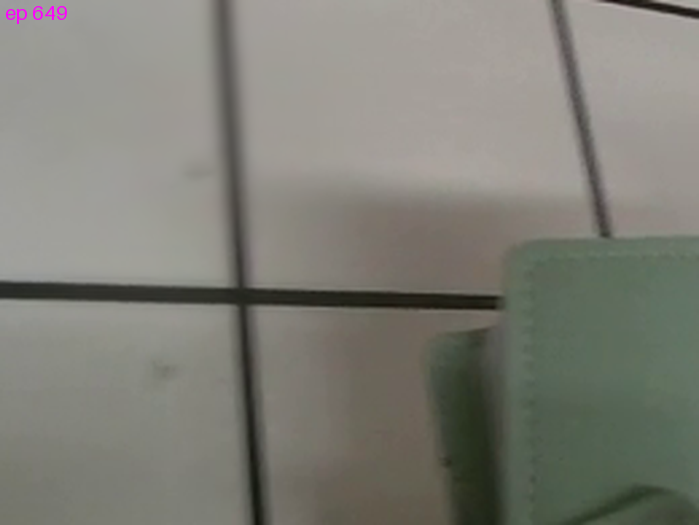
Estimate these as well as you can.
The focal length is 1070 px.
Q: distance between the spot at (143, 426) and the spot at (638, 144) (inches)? Estimated: 6.3 inches.
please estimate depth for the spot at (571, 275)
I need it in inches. The camera is 6.5 inches from the spot at (571, 275).
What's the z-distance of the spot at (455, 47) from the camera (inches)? That's 11.2 inches.
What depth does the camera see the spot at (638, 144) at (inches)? Close to 11.6 inches.
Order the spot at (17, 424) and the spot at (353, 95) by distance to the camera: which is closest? The nearer one is the spot at (17, 424).
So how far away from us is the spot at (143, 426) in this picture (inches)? Its depth is about 8.5 inches.
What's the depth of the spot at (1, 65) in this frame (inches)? The spot at (1, 65) sits about 9.3 inches away.
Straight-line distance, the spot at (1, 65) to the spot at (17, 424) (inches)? Somewhere around 3.1 inches.
